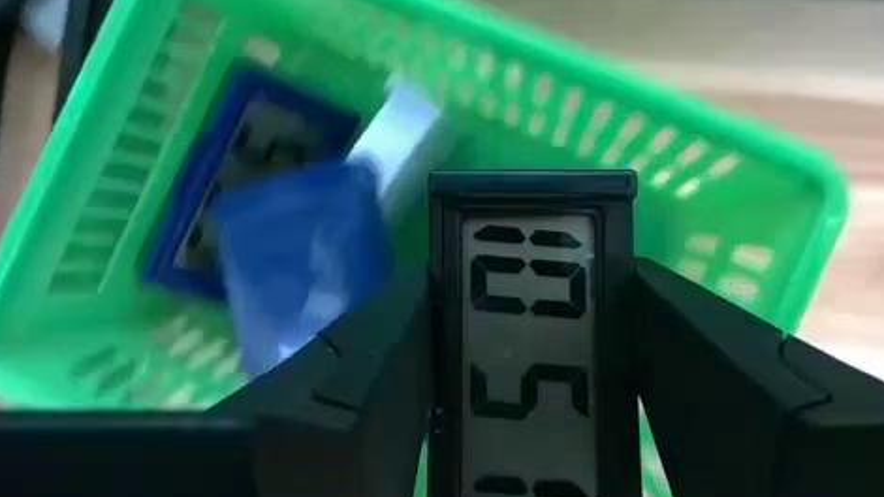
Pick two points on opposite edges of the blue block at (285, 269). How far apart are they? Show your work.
Physical span ≈ 3.5 cm
Endpoints: (224, 283), (387, 246)
Span in the image = sqrt((387 - 224)^2 + (283 - 246)^2) = 167 px
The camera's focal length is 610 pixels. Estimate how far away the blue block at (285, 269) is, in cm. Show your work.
Distance from the camera = focal length * physical span / span in the image = 610 * 3.5 / 167 = 12.8 cm
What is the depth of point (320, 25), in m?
0.159
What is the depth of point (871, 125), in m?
0.163
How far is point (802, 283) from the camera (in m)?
0.110
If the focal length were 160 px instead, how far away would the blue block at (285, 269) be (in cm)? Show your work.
Distance from the camera = focal length * physical span / span in the image = 160 * 3.5 / 167 = 3.4 cm
